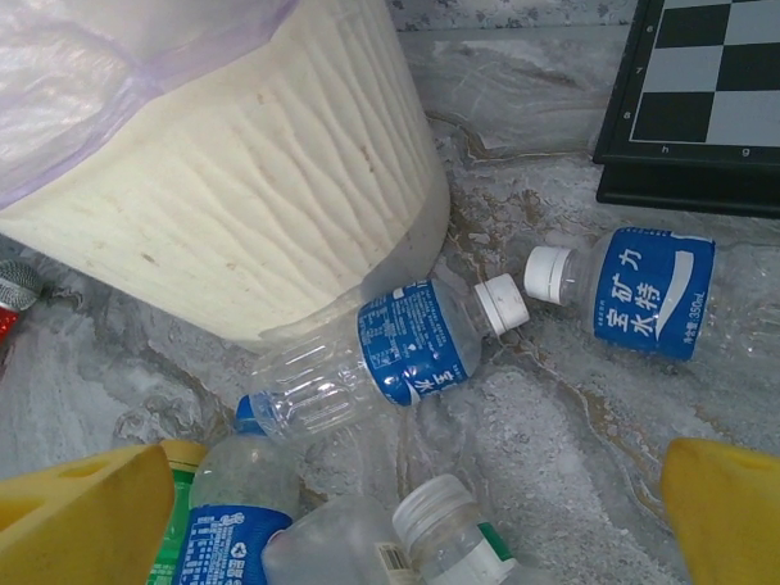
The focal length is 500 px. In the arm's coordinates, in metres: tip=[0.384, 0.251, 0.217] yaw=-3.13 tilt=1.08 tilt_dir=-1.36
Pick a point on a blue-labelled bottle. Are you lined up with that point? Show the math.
Blue-labelled bottle: pixel (385, 359)
Where the gripper would land if lowered straight down: (556, 557)
Error right in the image: about -0.065 m
Error up in the image: about 0.091 m
Image right, in the arm's axes = (cos(yaw), sin(yaw)) = (cos(-3.13), sin(-3.13)) = (-1.000, -0.012)
Image up, in the arm's axes = (-sin(yaw), cos(yaw)) = (0.012, -1.000)
Move = error right * image right + error up * image up = -0.065 * (-1.000, -0.012) + 0.091 * (0.012, -1.000) = (0.066, -0.090) m
Target = tip + move = (0.384, 0.251) + (0.066, -0.090) = (0.450, 0.161) m
Length of the move = sqrt(0.066^2 + (-0.090)^2) = 0.112 m
Lined up (within 0.02 m)? 0.112 >= 0.02, so no
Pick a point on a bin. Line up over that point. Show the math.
Bin: pixel (231, 213)
Where the gripper would land if lowered straight down: (556, 557)
Error right in the image: about -0.097 m
Error up in the image: about 0.124 m
Image right, in the arm's axes = (cos(yaw), sin(yaw)) = (cos(-3.13), sin(-3.13)) = (-1.000, -0.012)
Image up, in the arm's axes = (-sin(yaw), cos(yaw)) = (0.012, -1.000)
Move = error right * image right + error up * image up = -0.097 * (-1.000, -0.012) + 0.124 * (0.012, -1.000) = (0.098, -0.123) m
Target = tip + move = (0.384, 0.251) + (0.098, -0.123) = (0.482, 0.128) m
Length of the move = sqrt(0.098^2 + (-0.123)^2) = 0.157 m
Lined up before the move (within 0.02 m)? 0.157 >= 0.02, so no
